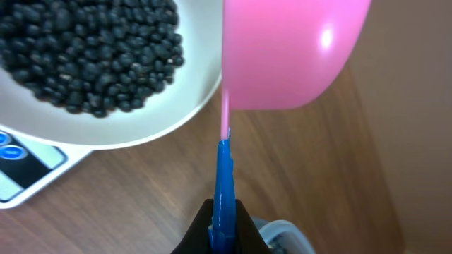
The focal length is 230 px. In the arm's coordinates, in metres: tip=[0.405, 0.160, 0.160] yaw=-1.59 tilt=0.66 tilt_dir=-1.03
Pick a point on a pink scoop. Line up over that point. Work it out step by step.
Pink scoop: at (289, 37)
Going straight down, the gripper lands at: (134, 146)
Gap right in the image ≈ 0.014 m
Gap up in the image ≈ 0.067 m
Image right, in the arm's axes = (cos(yaw), sin(yaw)) = (cos(-1.59), sin(-1.59)) = (-0.019, -1.000)
Image up, in the arm's axes = (-sin(yaw), cos(yaw)) = (1.000, -0.019)
Move = gap right × image right + gap up × image up = 0.014 × (-0.019, -1.000) + 0.067 × (1.000, -0.019) = (0.067, -0.015) m
New position = tip + move = (0.405, 0.160) + (0.067, -0.015) = (0.472, 0.145) m
Length of the move = √(0.067² + (-0.015)²) = 0.069 m
Lined up before moving (within 0.02 m)? 0.069 ≥ 0.02, so no
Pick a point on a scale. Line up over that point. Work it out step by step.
Scale: at (35, 161)
Going straight down, the gripper lands at: (134, 146)
Gap right in the image ≈ -0.078 m
Gap up in the image ≈ 0.000 m
Image right, in the arm's axes = (cos(yaw), sin(yaw)) = (cos(-1.59), sin(-1.59)) = (-0.019, -1.000)
Image up, in the arm's axes = (-sin(yaw), cos(yaw)) = (1.000, -0.019)
Move = gap right × image right + gap up × image up = -0.078 × (-0.019, -1.000) + 0.000 × (1.000, -0.019) = (0.001, 0.078) m
New position = tip + move = (0.405, 0.160) + (0.001, 0.078) = (0.406, 0.238) m
Length of the move = √(0.001² + 0.078²) = 0.078 m
Lined up before moving (within 0.02 m)? 0.078 ≥ 0.02, so no
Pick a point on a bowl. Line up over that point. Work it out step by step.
Bowl: at (39, 122)
Going straight down, the gripper lands at: (134, 146)
Gap right in the image ≈ -0.067 m
Gap up in the image ≈ 0.034 m
Image right, in the arm's axes = (cos(yaw), sin(yaw)) = (cos(-1.59), sin(-1.59)) = (-0.019, -1.000)
Image up, in the arm's axes = (-sin(yaw), cos(yaw)) = (1.000, -0.019)
Move = gap right × image right + gap up × image up = -0.067 × (-0.019, -1.000) + 0.034 × (1.000, -0.019) = (0.035, 0.066) m
New position = tip + move = (0.405, 0.160) + (0.035, 0.066) = (0.440, 0.226) m
Length of the move = √(0.035² + 0.066²) = 0.075 m
Lined up before moving (within 0.02 m)? 0.075 ≥ 0.02, so no
